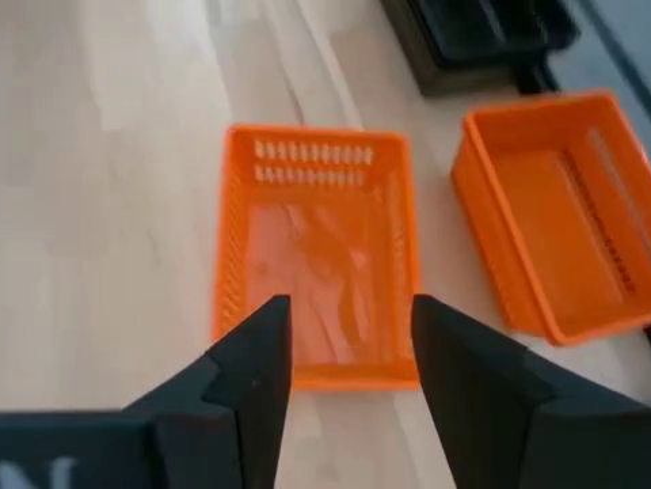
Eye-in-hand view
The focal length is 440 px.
Operator: Left/right offset of the orange basket at (581, 219) with respect to the end effector? Use a full sentence.
Robot: Seen from the wrist camera, the orange basket at (581, 219) is offset from the fingertips by 199mm to the right.
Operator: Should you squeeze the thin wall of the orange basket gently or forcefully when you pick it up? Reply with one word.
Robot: Gently
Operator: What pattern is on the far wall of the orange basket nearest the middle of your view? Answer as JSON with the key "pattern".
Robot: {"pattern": "rows of small slots"}
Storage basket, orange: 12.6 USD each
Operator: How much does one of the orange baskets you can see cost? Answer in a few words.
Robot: 12.6 USD each
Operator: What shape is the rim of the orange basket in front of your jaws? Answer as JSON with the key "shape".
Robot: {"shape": "rectangle"}
